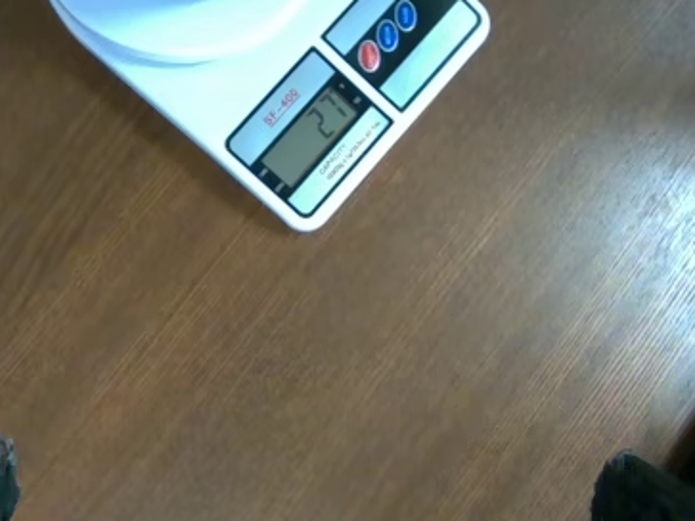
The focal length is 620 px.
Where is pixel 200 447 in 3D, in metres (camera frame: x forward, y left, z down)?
(0.307, 0.074, 0.093)

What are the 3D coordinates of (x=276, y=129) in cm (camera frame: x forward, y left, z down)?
(30.5, 3.5, -6.4)

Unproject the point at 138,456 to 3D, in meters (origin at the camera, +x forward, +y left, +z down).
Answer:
(0.303, 0.104, 0.098)

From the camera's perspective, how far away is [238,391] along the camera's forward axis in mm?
311

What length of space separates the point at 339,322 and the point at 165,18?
169 millimetres

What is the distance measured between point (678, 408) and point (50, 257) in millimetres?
336

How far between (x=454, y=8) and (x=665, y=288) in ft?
0.608

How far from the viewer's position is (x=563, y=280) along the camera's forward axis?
0.335 m

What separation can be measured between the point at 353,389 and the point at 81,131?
19.4 cm

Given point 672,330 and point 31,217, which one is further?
point 672,330

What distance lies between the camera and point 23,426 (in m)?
0.299

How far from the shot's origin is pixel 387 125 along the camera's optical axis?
0.316 m

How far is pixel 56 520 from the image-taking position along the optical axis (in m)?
0.296

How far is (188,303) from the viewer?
31.3 centimetres

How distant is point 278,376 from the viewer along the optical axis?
0.314m

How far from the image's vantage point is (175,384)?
1.012ft

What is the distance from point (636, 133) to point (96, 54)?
286 millimetres

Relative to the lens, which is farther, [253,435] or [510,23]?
[510,23]

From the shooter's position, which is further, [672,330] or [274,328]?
[672,330]

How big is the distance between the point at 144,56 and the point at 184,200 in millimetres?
72

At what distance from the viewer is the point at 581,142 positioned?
1.124 feet
